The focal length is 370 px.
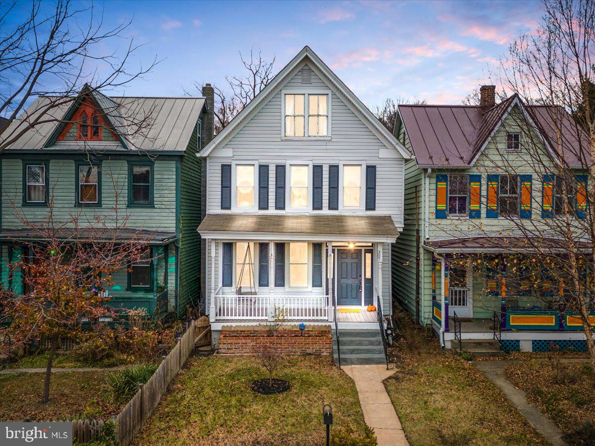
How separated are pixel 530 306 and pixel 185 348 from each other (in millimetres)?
13070

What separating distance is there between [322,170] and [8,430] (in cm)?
1189

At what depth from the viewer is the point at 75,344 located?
12547 millimetres

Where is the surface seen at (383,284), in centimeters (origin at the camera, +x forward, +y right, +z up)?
(1470, 341, -243)

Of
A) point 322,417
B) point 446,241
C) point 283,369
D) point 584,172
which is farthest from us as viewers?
point 446,241

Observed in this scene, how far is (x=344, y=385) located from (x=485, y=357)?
17.8 ft

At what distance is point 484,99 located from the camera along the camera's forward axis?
56.1ft

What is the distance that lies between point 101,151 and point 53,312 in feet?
26.7

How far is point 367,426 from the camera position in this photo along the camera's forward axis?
7.25 meters

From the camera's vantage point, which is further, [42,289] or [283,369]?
[283,369]

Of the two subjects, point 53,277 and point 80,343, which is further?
point 80,343

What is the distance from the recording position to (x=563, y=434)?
812 centimetres

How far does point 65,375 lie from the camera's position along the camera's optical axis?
10773 millimetres

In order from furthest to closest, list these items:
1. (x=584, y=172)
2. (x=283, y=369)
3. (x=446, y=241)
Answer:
(x=446, y=241), (x=283, y=369), (x=584, y=172)

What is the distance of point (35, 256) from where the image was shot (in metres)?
10.4

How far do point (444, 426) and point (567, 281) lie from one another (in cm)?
499

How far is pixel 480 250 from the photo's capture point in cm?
1293

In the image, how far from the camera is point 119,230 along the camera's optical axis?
46.5 ft

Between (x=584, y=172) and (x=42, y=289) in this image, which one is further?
(x=42, y=289)

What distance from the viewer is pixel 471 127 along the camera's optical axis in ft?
53.8

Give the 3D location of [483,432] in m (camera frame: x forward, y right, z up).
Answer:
(8.18, 4.11, -4.63)

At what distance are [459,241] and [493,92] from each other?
318 inches

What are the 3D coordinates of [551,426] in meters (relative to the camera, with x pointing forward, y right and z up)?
(8.48, 5.81, -4.66)
